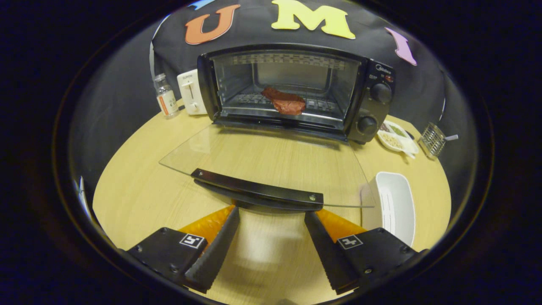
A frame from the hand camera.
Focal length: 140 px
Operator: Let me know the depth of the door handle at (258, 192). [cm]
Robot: about 12.2 centimetres
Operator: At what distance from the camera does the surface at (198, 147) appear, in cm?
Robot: about 24.5 centimetres
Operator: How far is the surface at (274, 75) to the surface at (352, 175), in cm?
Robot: about 39.1 centimetres
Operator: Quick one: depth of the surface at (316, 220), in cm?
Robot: about 11.0 centimetres
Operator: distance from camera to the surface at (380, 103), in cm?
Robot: about 15.6 centimetres
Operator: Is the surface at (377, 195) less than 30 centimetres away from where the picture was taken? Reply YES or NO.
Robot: YES
